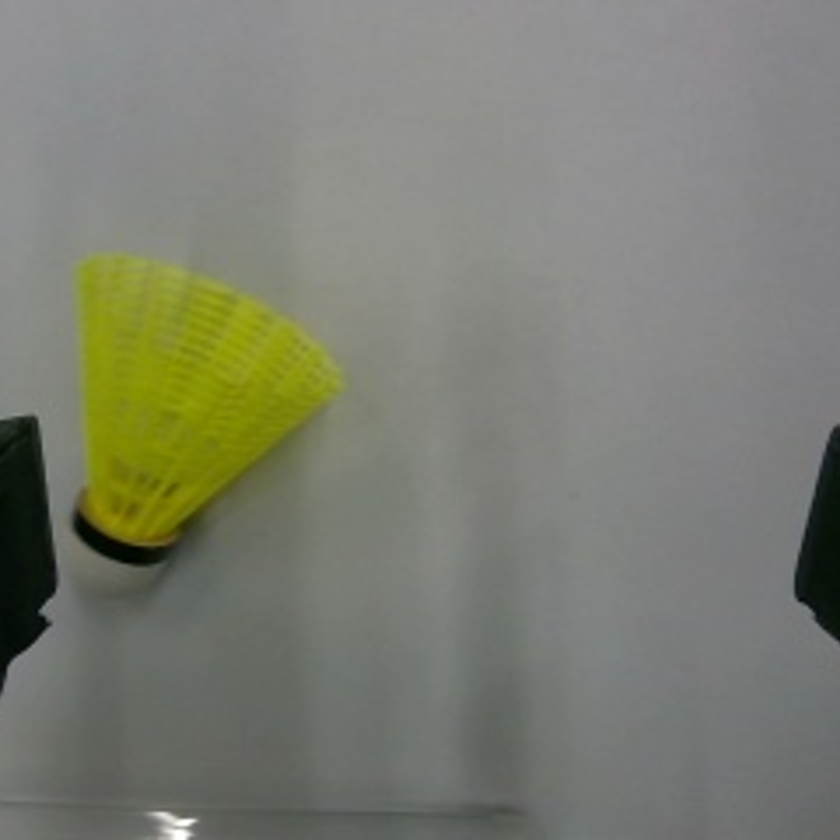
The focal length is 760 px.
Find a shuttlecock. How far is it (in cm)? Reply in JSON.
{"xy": [190, 404], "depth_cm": 18.9}
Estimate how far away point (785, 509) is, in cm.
18.7
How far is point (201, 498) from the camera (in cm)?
18.9
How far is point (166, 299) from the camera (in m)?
0.200
